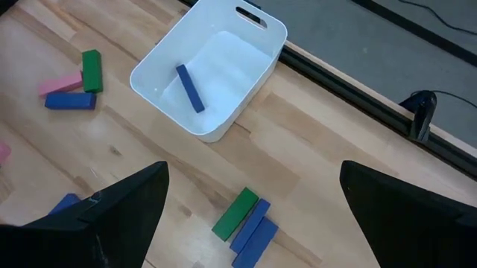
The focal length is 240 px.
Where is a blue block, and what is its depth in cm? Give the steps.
Location: (262, 207)
Edge pixels: (234, 250), (266, 201)
Span in the image = sqrt((266 - 234)**2 + (250 - 201)**2) = 59 px
Physical span ~ 7.5 cm
Distance = focal length * physical span / span in the image = 240 * 7.5 / 59 = 30.5 cm
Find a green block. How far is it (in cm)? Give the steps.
Location: (229, 222)
Edge pixels: (218, 235), (253, 192)
Span in the image = sqrt((253 - 218)**2 + (235 - 192)**2) = 55 px
Physical span ~ 7.4 cm
Distance = focal length * physical span / span in the image = 240 * 7.4 / 55 = 32.3 cm
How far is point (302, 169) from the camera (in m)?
0.353
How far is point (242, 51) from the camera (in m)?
0.406
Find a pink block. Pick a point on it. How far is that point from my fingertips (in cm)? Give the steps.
Where the fingertips would meet: pixel (260, 173), depth ~ 10.9 cm
Pink block: pixel (68, 83), depth ~ 39.2 cm
Ahead = object depth - fingertip depth = 39.2 - 10.9 = 28.3 cm
Right of the fingertips ~ -28.5 cm
Down from the fingertips ~ -9.9 cm
Distance = sqrt(ahead**2 + right**2 + down**2) = sqrt(28.3**2 + (-28.5)**2 + (-9.9)**2) = 41.4 cm
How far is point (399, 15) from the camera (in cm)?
140.9
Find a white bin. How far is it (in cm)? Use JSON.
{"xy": [227, 49], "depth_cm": 40.8}
